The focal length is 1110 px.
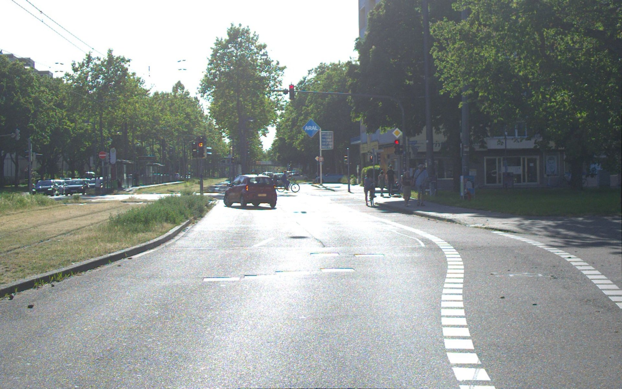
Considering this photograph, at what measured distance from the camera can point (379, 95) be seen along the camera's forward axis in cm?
5981

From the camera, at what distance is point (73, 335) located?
34.6 ft

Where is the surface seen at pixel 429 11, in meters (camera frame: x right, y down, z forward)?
(6.69, -9.86, 61.65)

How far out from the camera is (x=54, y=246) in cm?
2233

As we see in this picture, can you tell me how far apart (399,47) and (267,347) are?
5231 centimetres

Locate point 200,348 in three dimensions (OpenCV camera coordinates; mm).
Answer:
(-957, 1380, 9767)

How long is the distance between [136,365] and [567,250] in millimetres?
14269

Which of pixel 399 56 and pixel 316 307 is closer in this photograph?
pixel 316 307

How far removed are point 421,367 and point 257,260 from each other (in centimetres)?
1055

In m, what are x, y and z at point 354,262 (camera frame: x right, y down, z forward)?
(0.78, 1.21, 18.84)

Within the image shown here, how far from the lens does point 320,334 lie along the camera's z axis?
34.8 ft

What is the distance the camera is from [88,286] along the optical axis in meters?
15.3

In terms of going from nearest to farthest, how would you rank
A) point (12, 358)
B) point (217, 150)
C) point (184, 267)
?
point (12, 358)
point (184, 267)
point (217, 150)

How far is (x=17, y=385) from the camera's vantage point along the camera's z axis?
8.06 meters

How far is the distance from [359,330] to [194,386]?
3.06 m

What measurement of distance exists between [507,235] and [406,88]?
34226 mm

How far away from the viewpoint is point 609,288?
14839 millimetres

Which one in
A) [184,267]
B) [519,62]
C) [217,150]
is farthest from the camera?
[217,150]

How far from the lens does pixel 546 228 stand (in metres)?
28.6

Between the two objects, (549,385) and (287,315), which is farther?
(287,315)

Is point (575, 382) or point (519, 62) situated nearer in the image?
point (575, 382)

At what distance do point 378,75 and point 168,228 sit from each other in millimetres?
35953

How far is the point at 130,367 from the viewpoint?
8.78 meters
